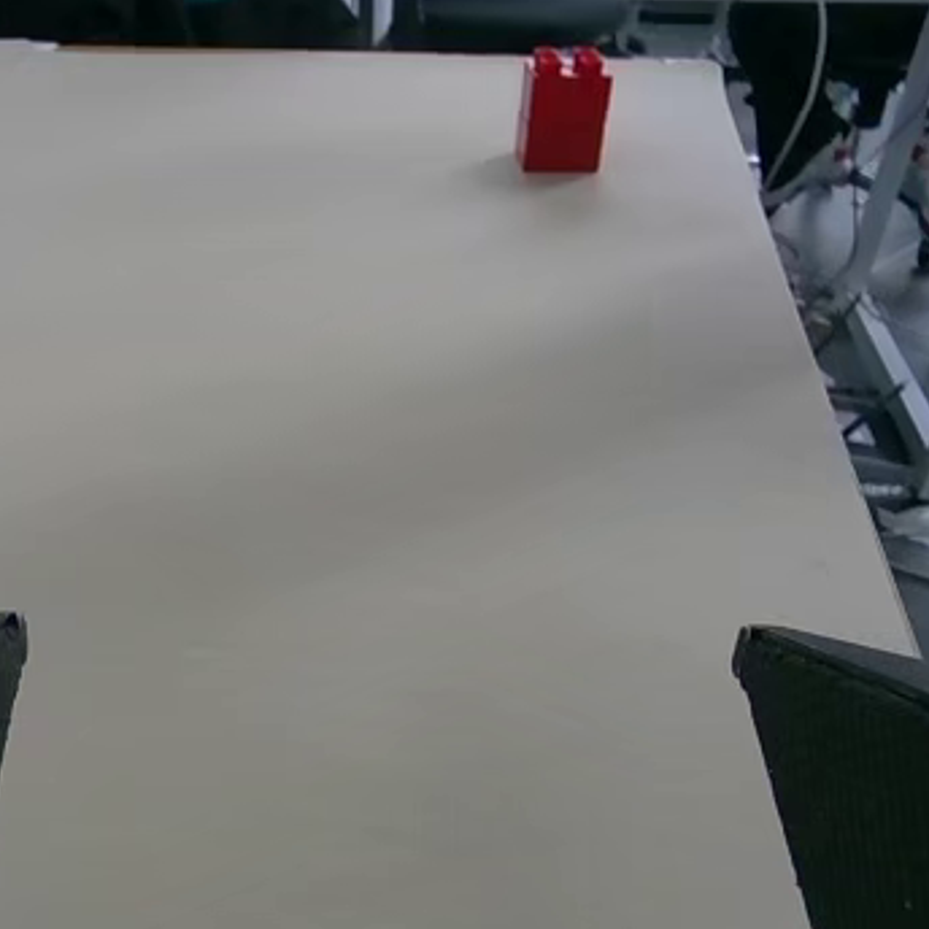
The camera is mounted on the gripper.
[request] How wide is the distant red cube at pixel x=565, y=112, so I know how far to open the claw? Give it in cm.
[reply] 3.6 cm
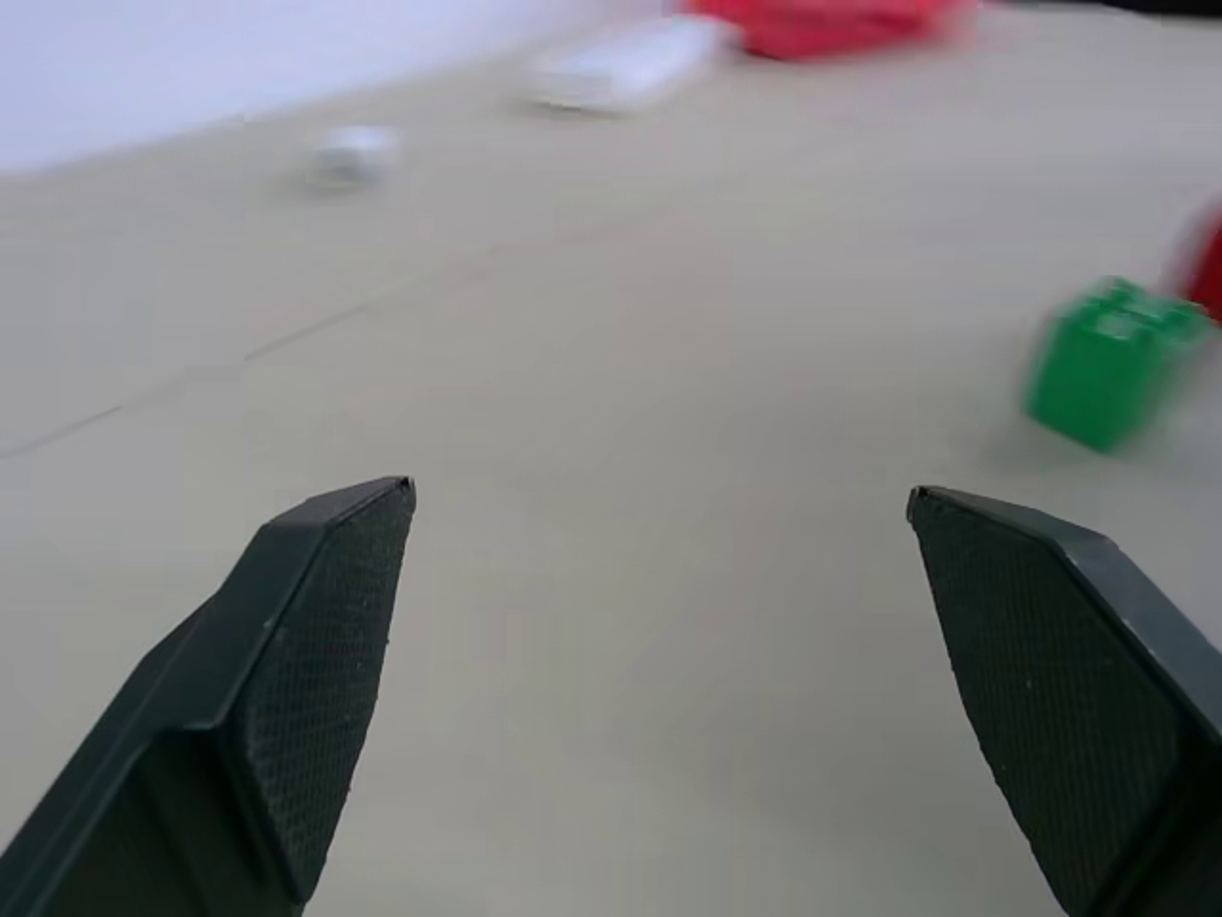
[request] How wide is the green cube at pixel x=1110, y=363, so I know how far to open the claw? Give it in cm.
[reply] 4.1 cm
